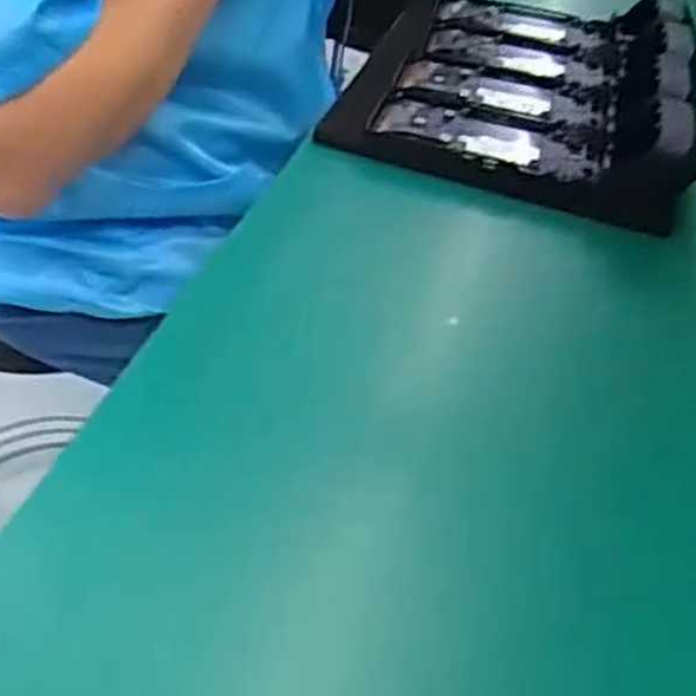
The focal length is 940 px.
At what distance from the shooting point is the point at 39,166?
562 millimetres

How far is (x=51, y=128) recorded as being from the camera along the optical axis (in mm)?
547

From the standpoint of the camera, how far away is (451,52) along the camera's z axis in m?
0.714

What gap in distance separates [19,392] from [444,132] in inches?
31.87

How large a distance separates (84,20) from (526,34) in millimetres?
370

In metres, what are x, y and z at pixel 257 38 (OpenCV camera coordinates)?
(-0.064, -0.219, 0.663)

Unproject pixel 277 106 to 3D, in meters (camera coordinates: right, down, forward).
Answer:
(-0.053, -0.180, 0.701)

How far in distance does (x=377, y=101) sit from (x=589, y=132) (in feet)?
0.474

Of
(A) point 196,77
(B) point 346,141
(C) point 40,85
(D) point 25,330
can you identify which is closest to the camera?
(C) point 40,85

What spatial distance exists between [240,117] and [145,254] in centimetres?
12.4

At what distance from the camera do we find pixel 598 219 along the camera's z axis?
0.596m

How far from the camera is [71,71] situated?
1.748ft

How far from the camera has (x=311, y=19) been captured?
0.665m

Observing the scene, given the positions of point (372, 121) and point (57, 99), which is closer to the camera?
point (57, 99)

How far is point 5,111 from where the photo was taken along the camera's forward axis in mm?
532

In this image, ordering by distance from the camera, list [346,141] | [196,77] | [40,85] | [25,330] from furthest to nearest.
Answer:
1. [25,330]
2. [196,77]
3. [346,141]
4. [40,85]

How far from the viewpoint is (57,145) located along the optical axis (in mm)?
557

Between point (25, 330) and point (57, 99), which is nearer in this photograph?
point (57, 99)

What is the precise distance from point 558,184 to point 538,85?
132 mm

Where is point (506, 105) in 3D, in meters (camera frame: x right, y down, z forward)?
(0.111, -0.170, 0.666)

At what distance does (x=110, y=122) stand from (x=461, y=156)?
0.223 meters

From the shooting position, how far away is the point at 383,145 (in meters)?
0.616

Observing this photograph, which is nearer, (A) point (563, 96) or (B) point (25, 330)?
(A) point (563, 96)
